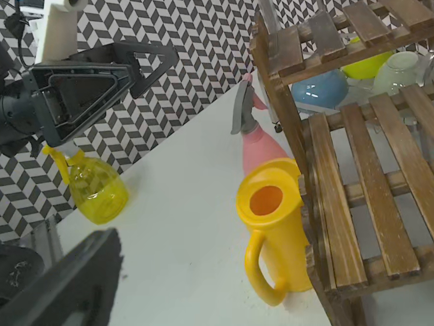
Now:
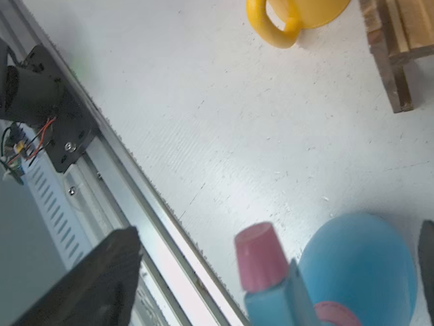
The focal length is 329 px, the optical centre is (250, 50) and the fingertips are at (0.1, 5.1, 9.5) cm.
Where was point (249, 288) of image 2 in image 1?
out of view
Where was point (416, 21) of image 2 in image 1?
[341, 268]
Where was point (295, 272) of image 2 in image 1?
out of view
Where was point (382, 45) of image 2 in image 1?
[314, 278]
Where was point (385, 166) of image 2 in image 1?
out of view
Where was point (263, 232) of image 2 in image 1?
out of view
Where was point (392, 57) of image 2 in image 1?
[327, 292]
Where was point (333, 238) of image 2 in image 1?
out of view
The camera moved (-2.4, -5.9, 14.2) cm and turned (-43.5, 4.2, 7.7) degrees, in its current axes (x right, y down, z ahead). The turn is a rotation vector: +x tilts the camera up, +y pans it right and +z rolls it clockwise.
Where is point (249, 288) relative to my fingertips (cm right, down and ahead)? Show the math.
In image 1: out of view, so can't triangulate
Depth by eye ≈ 9.7 cm
Right of the camera ≈ -0.1 cm
Down from the camera ≈ 6.6 cm
From the fingertips = (right, down, depth) - fingertips = (-0.1, 6.6, 9.7) - (0.1, 5.1, 9.5) = (-0.2, 1.5, 0.2) cm
Between the fingers? maybe
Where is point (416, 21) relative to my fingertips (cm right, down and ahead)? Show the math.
In image 1: (341, 268)
Lens distortion: small
Corrected for the turn = (341, 268) rotated by (43.5, -4.2, -7.7) degrees = (312, -18)
Shift in x = 312 - 416 = -104 px
Pixels from centre = 312 - 250 = 62 px
Depth = (focal length · move right - pixels from centre · move ahead) / shift = (329 · (-2.4) - 62 · 14.2) / (-104) = (-789.6 - 880.4) / (-104) = -1670 / (-104) = 16.1 cm
Right of the camera = (x - centre x) · depth / focal length = (416 - 250) · 16.1 / 329 = 8.1 cm
Down from the camera = (y - centre y) · depth / focal length = (21 - 50) · 16.1 / 329 = -1.4 cm
From the fingertips = (right, down, depth) - fingertips = (8.1, -1.4, 16.1) - (0.1, 5.1, 9.5) = (8.0, -6.5, 6.6) cm
Between the fingers? no
